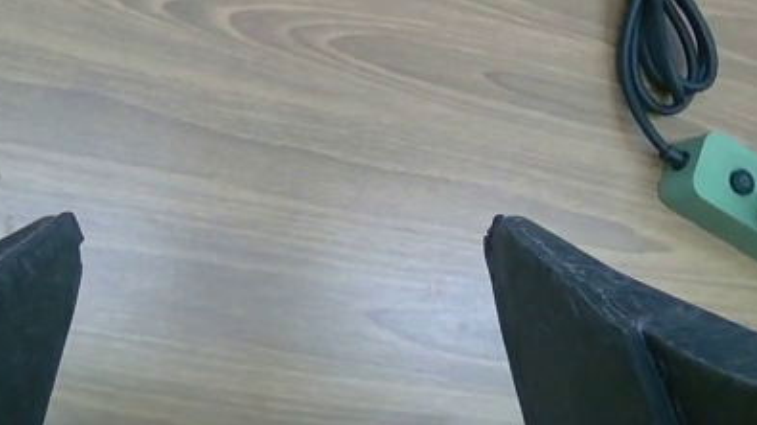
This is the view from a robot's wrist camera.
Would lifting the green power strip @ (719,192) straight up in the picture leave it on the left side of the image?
no

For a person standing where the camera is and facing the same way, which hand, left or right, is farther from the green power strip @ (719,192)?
left

